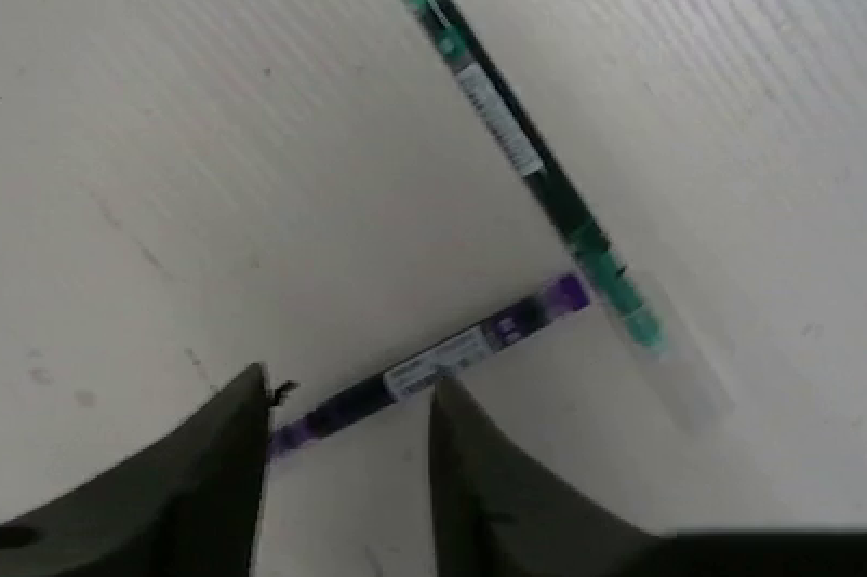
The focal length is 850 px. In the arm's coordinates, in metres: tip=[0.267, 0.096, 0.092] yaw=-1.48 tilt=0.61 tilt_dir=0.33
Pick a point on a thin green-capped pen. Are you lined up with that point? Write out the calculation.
Thin green-capped pen: pixel (429, 1)
Where the gripper would land if lowered straight down: (411, 263)
Error right in the picture ≈ 0.004 m
Error up in the picture ≈ 0.067 m
Picture right, in the arm's axes = (cos(yaw), sin(yaw)) = (cos(-1.48), sin(-1.48)) = (0.091, -0.996)
Picture up, in the arm's axes = (-sin(yaw), cos(yaw)) = (0.996, 0.091)
Move = error right × picture right + error up × picture up = 0.004 × (0.091, -0.996) + 0.067 × (0.996, 0.091) = (0.067, 0.002) m
New position = tip + move = (0.267, 0.096) + (0.067, 0.002) = (0.334, 0.098) m
Distance to move = √(0.067² + 0.002²) = 0.067 m
Lined up (within 0.02 m)? 0.067 ≥ 0.02, so no
